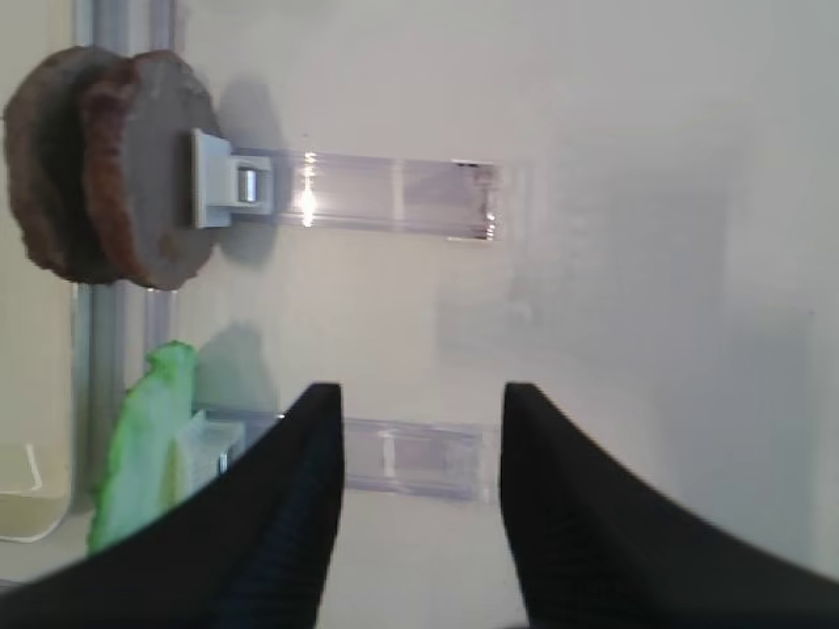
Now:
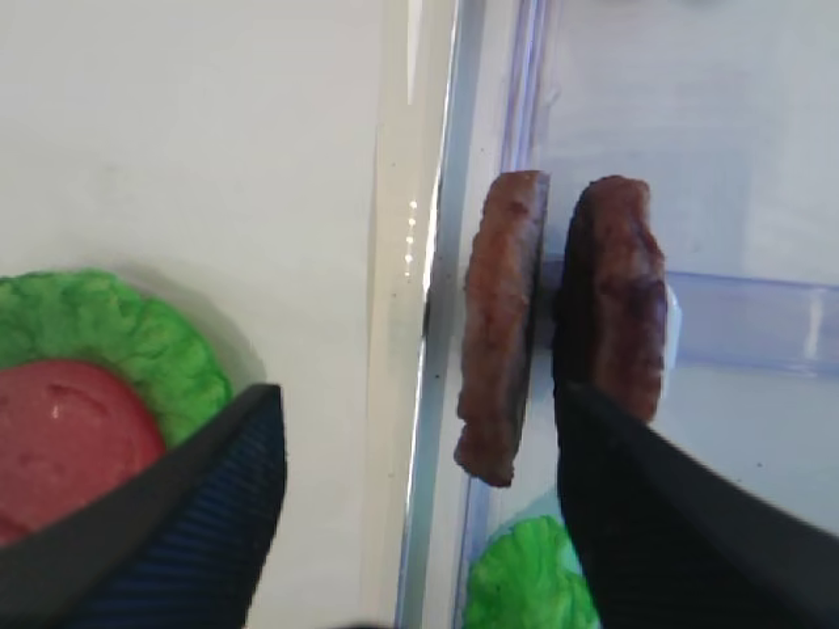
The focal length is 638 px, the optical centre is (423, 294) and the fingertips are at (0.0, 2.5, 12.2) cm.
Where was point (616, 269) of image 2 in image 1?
[89, 92]
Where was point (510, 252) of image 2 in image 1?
[27, 89]
